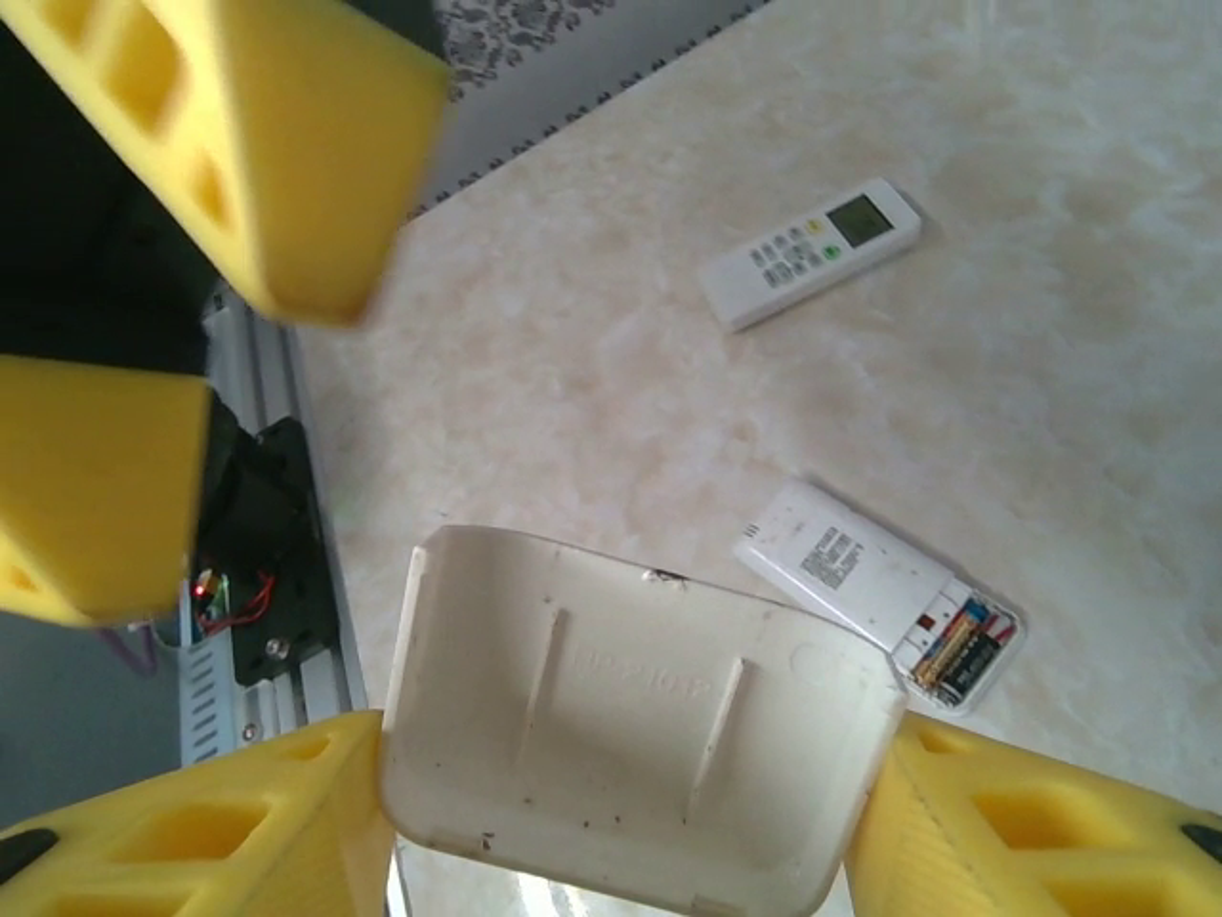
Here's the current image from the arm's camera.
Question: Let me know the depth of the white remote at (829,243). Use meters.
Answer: I'd estimate 0.453 meters.

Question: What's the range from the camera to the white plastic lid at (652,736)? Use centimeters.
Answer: 8.5 centimeters or so.

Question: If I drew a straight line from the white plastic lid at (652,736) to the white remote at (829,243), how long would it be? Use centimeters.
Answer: Somewhere around 42.3 centimeters.

